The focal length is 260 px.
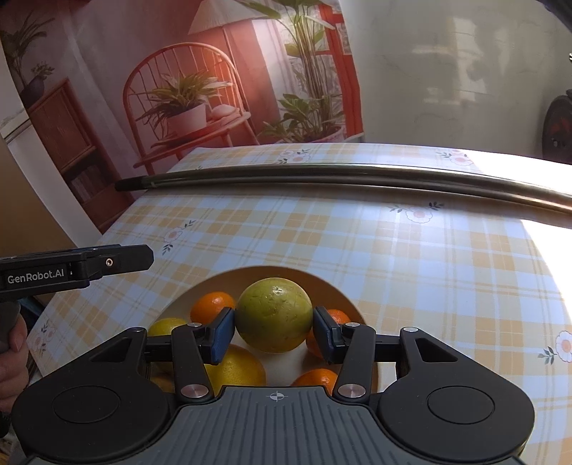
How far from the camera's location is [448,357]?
0.212 ft

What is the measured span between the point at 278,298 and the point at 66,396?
0.108 metres

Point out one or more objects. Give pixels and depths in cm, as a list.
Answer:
- round green-yellow fruit (274, 315): 13.3 cm
- shallow tan bowl (329, 286): 20.4 cm

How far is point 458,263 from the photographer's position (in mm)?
211

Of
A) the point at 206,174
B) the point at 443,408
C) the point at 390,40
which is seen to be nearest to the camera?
the point at 443,408

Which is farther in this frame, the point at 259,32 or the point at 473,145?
the point at 473,145

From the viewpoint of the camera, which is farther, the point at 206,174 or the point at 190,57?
the point at 190,57

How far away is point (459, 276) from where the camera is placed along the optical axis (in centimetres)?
20.1

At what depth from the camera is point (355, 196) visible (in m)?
0.319

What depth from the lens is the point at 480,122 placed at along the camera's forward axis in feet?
3.029

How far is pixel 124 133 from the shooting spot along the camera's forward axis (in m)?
0.771

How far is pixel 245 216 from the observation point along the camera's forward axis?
0.349m

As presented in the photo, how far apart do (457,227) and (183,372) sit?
0.947ft

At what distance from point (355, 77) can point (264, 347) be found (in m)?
1.158

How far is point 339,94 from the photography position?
3.118ft

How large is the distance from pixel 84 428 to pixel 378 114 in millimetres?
1445

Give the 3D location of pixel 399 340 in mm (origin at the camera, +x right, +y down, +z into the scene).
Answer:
(44, 31, 83)

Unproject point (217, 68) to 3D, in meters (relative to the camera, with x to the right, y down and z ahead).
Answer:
(-0.194, -0.624, 0.753)
